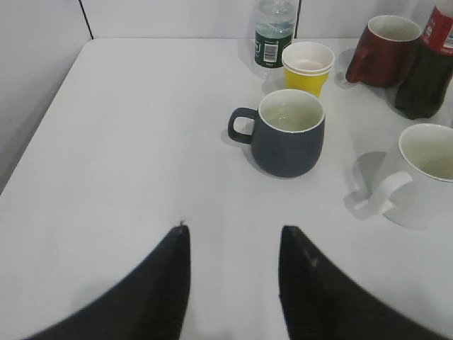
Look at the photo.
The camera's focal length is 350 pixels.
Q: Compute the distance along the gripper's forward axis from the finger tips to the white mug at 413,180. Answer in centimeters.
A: 22.3 centimeters
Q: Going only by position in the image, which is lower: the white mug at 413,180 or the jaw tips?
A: the jaw tips
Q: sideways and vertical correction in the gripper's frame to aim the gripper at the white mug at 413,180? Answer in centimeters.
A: 18.3 centimeters to the right, then 7.2 centimeters down
